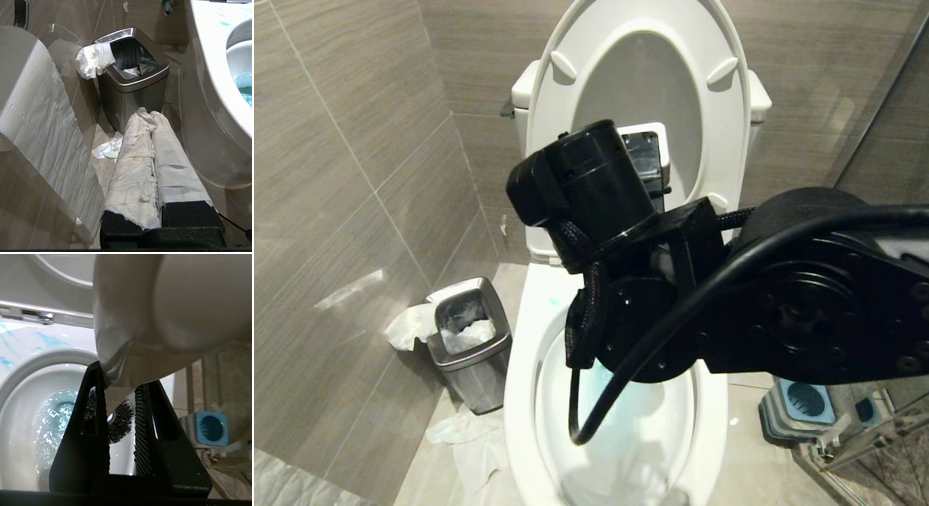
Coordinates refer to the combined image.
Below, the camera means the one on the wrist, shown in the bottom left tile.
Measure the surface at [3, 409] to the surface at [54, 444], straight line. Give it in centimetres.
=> About 16.5 centimetres
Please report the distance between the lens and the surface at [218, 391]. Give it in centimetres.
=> About 98.0 centimetres
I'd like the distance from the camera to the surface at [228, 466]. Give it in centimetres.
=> About 73.6 centimetres
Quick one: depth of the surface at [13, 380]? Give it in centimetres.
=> About 41.2 centimetres
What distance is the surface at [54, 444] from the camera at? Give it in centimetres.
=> About 53.8 centimetres
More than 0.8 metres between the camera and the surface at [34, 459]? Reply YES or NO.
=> NO
